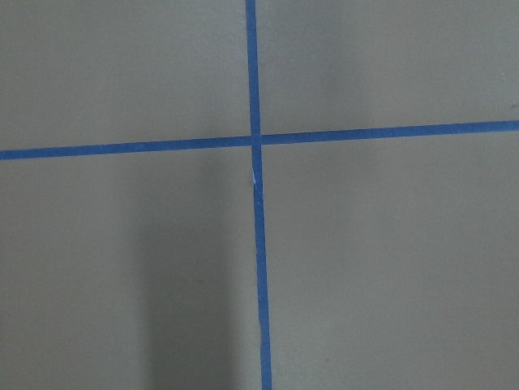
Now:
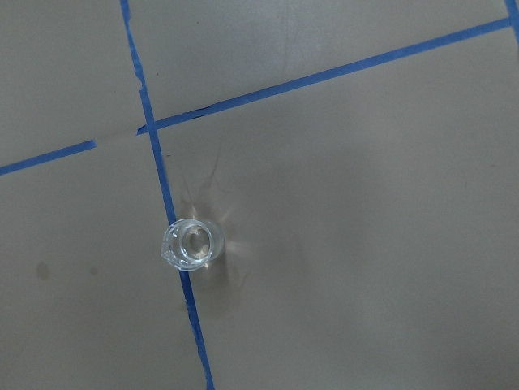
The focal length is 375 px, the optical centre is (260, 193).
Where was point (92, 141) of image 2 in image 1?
out of view
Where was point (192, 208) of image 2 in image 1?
out of view
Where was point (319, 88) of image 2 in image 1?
[58, 162]
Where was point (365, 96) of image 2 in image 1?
[99, 182]
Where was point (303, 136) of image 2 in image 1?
[30, 208]
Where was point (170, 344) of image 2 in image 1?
out of view
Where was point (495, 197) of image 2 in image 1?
[196, 313]
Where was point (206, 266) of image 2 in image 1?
out of view
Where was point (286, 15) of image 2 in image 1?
[44, 79]
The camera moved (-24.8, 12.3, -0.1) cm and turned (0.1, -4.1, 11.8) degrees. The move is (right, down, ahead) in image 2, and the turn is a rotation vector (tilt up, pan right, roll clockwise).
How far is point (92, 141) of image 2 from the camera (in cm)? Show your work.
In image 1: out of view, so can't triangulate
Depth by eye ≈ 43.6 cm
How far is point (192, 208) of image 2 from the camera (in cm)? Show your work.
In image 1: out of view, so can't triangulate
Depth by eye ≈ 41.7 cm
